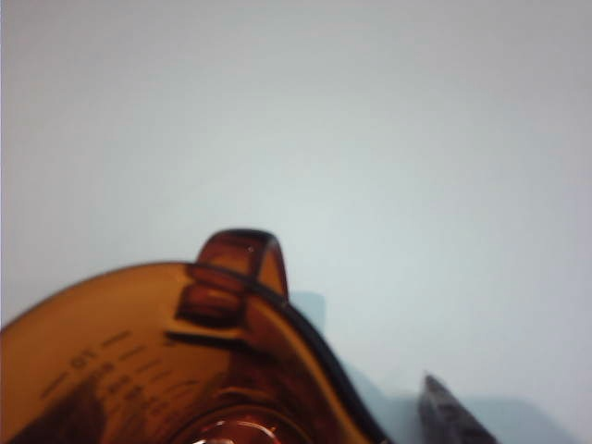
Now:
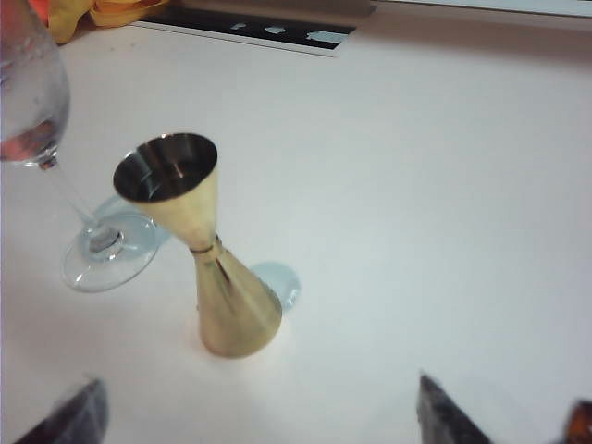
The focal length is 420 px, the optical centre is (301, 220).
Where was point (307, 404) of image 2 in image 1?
out of view
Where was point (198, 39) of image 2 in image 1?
out of view
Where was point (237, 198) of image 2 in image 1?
out of view
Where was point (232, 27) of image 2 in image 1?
out of view
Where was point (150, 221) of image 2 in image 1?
out of view
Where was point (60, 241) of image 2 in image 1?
out of view
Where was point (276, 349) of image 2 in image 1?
out of view
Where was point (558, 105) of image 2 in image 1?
out of view
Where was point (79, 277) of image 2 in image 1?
out of view
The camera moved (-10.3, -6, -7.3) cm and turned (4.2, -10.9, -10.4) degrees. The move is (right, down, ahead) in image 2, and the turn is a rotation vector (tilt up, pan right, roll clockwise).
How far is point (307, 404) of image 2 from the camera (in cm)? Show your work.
Same point in image 1: out of view, so can't triangulate
Estimated depth ≈ 21.9 cm
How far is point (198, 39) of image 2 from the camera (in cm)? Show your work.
Same point in image 1: out of view, so can't triangulate
Estimated depth ≈ 57.2 cm
